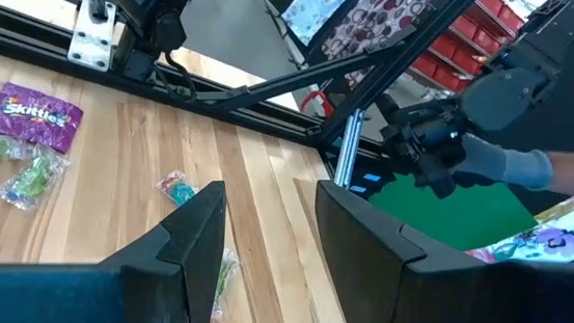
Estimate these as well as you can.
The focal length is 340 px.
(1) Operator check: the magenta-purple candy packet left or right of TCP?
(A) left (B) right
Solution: (A) left
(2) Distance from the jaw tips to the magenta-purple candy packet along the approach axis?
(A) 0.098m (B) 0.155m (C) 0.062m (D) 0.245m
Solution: (D) 0.245m
